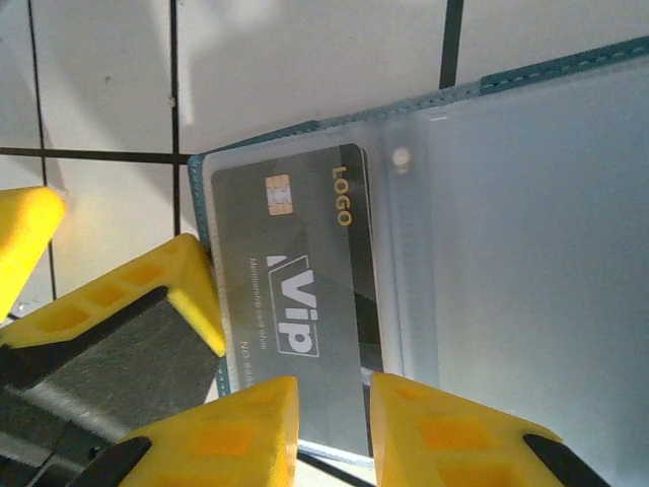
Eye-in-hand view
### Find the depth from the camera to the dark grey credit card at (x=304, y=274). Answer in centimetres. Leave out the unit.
11.6

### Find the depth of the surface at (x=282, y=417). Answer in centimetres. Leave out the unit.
7.1

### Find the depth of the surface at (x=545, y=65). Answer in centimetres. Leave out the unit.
8.7

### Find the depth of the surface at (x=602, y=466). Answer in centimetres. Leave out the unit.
9.1

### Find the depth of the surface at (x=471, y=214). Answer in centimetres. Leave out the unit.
9.8

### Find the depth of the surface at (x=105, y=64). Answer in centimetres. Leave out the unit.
16.5

